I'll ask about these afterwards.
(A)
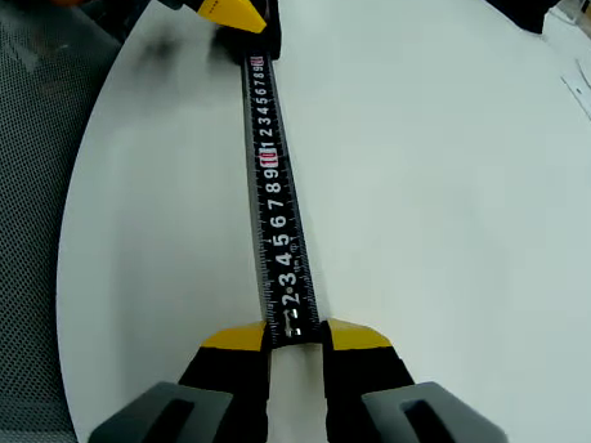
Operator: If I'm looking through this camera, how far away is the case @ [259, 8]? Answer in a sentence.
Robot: I'd estimate 16 centimeters.
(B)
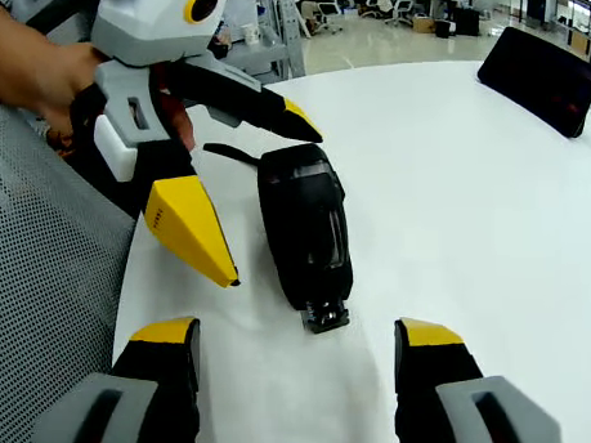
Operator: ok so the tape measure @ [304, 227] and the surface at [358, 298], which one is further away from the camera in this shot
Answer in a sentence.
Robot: The surface at [358, 298] is further.
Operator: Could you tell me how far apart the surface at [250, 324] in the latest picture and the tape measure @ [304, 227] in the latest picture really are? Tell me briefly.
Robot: Close to 8 centimeters.
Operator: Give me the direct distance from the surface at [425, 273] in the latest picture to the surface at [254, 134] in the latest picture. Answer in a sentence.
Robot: That's roughly 26 centimeters.
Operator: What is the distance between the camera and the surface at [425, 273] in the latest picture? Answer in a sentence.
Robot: It's roughly 18 centimeters from the lens.
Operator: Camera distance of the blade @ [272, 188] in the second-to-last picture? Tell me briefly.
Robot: Depth: 14 centimeters.
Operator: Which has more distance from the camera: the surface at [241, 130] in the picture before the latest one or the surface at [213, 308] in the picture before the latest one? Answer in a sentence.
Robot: That's the surface at [241, 130] in the picture before the latest one.
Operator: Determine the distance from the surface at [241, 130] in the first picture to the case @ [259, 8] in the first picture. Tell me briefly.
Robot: Roughly 10 centimeters.
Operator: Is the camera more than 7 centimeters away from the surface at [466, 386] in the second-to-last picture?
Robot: yes
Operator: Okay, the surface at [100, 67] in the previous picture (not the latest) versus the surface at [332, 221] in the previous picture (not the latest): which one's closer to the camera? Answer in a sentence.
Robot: The nearer one is the surface at [332, 221] in the previous picture (not the latest).
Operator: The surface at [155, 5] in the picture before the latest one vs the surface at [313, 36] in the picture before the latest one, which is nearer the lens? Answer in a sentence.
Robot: That would be the surface at [313, 36] in the picture before the latest one.
